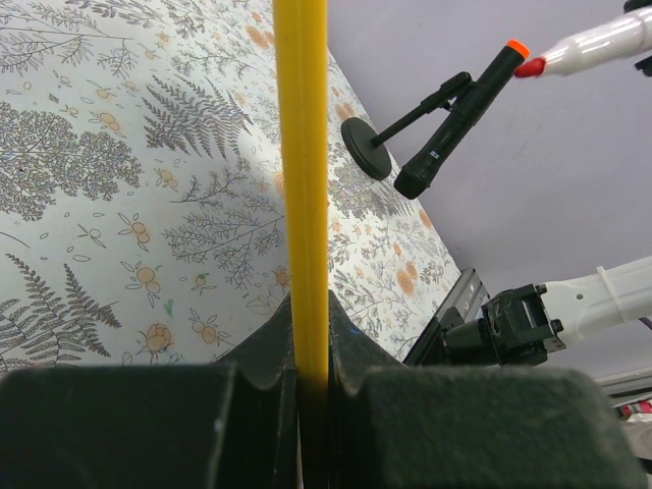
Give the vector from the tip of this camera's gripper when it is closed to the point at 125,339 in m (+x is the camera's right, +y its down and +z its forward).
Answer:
(-0.116, 0.038, 0.093)

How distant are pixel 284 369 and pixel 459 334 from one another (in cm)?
49.0

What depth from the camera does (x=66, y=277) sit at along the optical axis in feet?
0.765

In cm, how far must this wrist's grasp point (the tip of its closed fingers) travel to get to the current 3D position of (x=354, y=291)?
30.8

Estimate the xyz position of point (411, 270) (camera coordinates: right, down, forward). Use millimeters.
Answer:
(138, 33, 592)

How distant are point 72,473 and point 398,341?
47.2 cm

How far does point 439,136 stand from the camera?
55.4 cm

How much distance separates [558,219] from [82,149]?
719 mm

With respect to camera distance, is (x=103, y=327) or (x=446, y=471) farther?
(x=103, y=327)

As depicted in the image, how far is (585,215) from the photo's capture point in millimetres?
672

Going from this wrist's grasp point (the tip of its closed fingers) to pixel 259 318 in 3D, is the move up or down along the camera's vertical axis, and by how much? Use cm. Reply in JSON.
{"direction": "down", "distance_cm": 4.0}

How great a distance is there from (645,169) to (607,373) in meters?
0.368

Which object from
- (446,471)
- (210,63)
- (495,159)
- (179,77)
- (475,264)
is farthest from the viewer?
(475,264)

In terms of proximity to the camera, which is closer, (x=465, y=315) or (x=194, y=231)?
(x=194, y=231)

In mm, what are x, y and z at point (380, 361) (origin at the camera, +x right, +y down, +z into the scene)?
(13, 23, 82)

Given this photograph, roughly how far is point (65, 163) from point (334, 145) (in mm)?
390

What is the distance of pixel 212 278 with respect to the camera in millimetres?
312

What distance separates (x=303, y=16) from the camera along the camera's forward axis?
0.046 meters

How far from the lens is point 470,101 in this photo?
1.754ft

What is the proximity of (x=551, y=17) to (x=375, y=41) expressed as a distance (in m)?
0.299

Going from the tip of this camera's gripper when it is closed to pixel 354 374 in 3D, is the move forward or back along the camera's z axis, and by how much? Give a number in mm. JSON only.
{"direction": "back", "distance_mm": 79}

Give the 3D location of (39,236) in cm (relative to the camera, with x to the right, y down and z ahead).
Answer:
(-16.4, -0.7, 23.2)

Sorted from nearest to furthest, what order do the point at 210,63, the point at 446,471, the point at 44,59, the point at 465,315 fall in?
the point at 446,471, the point at 44,59, the point at 210,63, the point at 465,315

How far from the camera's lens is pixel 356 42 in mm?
789

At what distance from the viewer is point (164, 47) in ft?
1.307

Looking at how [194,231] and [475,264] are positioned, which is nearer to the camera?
[194,231]

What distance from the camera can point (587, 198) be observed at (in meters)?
0.664
